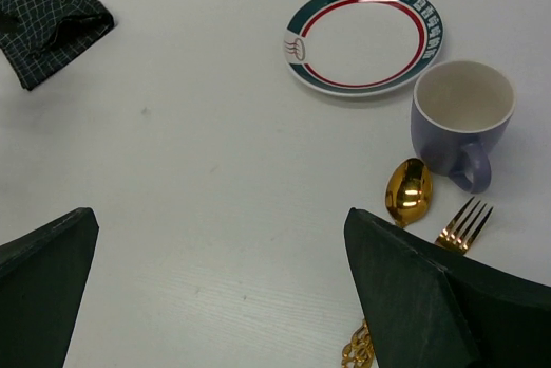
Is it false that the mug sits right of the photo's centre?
no

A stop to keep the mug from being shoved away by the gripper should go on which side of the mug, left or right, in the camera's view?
right

